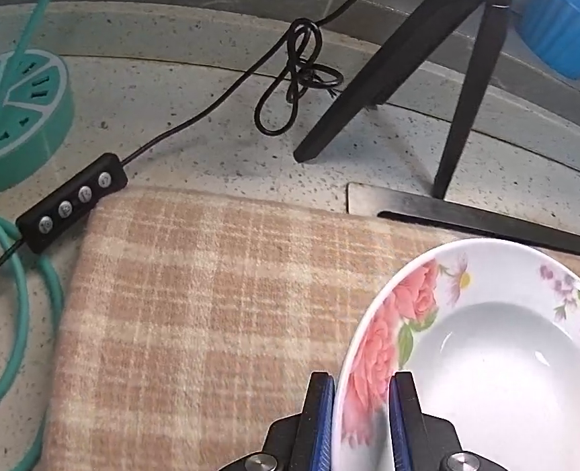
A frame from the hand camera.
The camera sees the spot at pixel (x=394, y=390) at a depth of four inches.
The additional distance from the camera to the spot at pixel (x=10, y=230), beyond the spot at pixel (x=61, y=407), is two inches.
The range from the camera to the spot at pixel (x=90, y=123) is ten inches.
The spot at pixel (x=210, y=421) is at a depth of six inches.
